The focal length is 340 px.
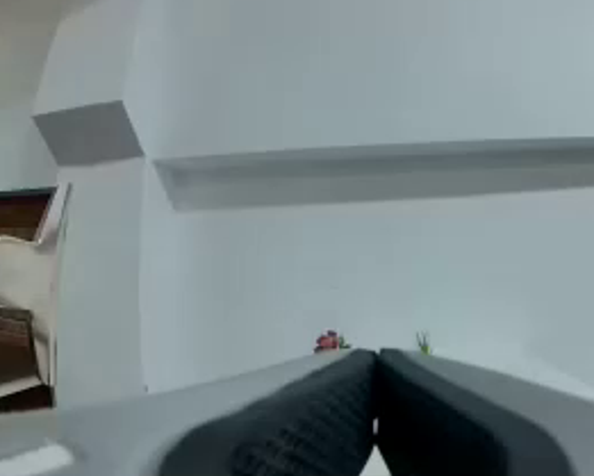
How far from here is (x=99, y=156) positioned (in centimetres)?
117.3

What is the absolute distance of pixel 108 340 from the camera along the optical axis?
3.604 feet

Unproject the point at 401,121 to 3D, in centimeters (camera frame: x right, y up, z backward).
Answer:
(32.2, 36.4, -100.0)

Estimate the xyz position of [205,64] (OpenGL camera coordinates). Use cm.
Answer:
(-34.9, 60.3, -115.1)

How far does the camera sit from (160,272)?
1.219 metres

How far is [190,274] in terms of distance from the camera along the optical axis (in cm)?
127.7

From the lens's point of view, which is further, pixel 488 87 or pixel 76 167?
pixel 76 167

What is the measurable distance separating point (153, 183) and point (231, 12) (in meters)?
0.695

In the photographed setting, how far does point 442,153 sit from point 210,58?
35.69 inches

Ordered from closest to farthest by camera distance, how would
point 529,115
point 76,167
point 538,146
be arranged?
point 529,115 < point 538,146 < point 76,167

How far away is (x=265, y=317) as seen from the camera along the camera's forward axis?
47.80 inches

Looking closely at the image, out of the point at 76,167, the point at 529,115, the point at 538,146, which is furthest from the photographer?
the point at 76,167

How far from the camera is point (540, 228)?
1.044 m

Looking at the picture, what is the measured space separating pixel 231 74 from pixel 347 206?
617mm

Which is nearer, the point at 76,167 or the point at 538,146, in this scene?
the point at 538,146

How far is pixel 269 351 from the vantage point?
1204mm

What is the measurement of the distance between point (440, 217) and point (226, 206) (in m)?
0.767

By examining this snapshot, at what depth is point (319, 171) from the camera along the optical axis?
121.2 centimetres

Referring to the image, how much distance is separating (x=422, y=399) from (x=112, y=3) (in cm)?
150.7

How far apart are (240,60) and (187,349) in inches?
40.93

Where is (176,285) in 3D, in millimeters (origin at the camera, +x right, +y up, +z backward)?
(-441, -178, -1284)

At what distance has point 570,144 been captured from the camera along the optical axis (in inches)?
37.47

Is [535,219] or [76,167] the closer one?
[535,219]
